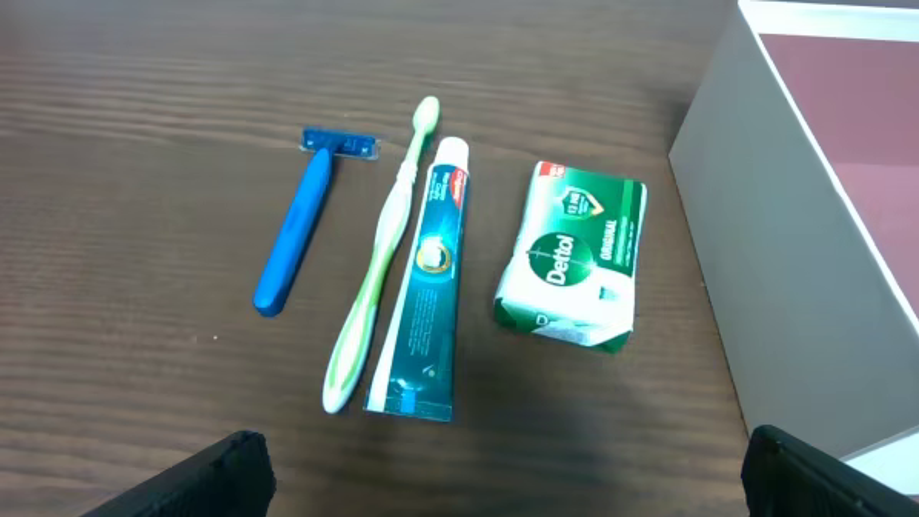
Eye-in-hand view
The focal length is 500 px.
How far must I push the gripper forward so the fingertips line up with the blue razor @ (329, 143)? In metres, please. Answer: ~0.207m
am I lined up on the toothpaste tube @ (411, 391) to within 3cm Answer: nope
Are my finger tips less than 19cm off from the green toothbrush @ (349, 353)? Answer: yep
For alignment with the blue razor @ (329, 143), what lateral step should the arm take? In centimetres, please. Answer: 9.1cm to the left
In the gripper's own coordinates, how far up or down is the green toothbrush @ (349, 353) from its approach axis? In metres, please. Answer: 0.045m down
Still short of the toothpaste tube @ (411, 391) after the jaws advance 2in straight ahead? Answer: yep
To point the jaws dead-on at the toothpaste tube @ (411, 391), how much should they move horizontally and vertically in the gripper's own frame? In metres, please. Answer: 0.033m to the left and 0.055m down
